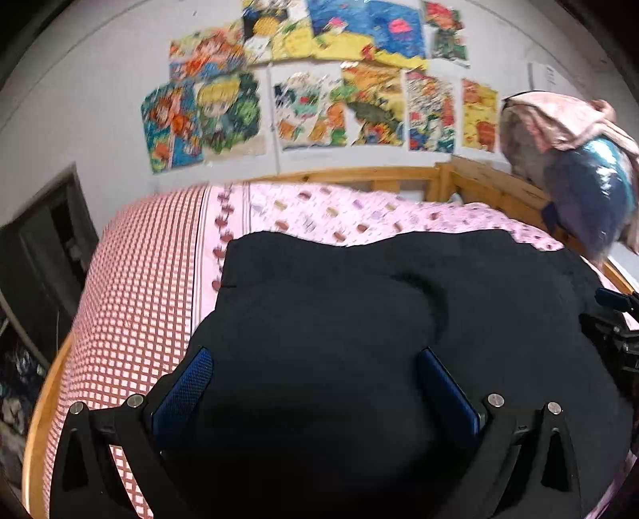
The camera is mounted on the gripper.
Measure how far the point at (216, 222) and the point at (411, 185) are from each other. [inches] Digits only.
=> 37
Estimate depth: the point at (311, 102). [inches] Digits only.
=> 30
Camera distance of the point at (146, 170)? [inches] Digits only.
=> 32
Along the viewing direction, how far away is the point at (219, 228)? [inches] Digits only.
=> 12
How far from the point at (239, 79) is the point at (311, 102)? [inches] Digits only.
=> 12
How much more remote from the camera is the point at (239, 79) than the point at (216, 222)? [inches] Digits only.
=> 14
